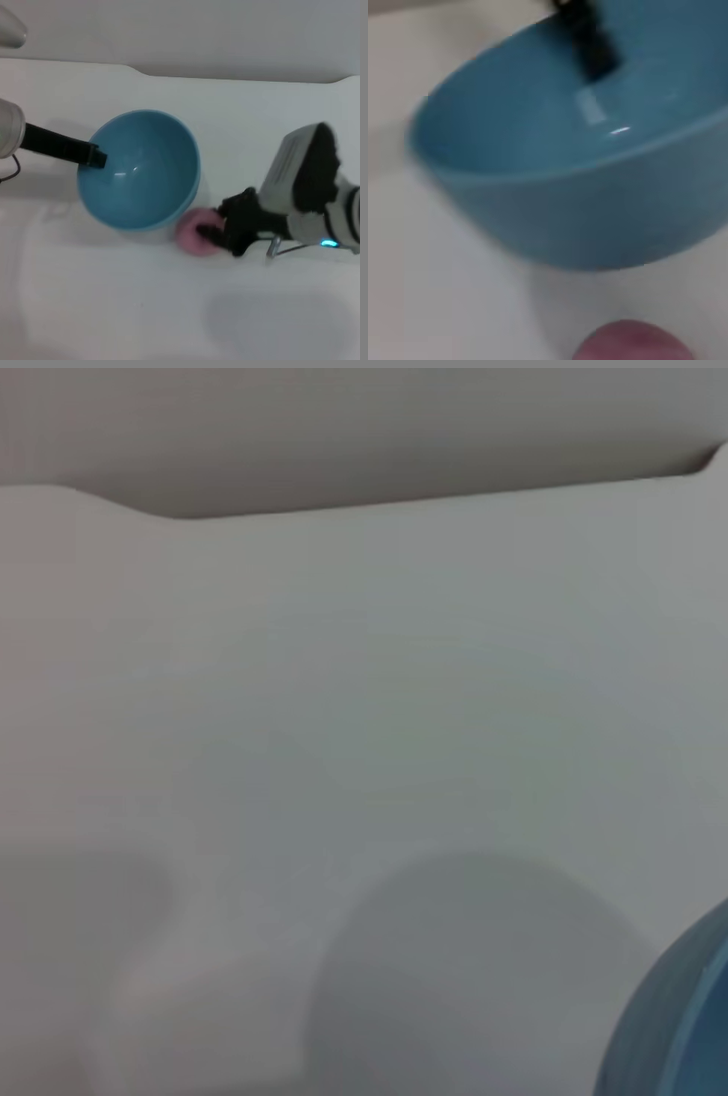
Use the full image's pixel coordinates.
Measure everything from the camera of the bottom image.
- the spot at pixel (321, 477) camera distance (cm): 43.6
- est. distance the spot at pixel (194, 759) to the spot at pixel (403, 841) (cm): 8.1
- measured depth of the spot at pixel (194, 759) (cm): 33.5
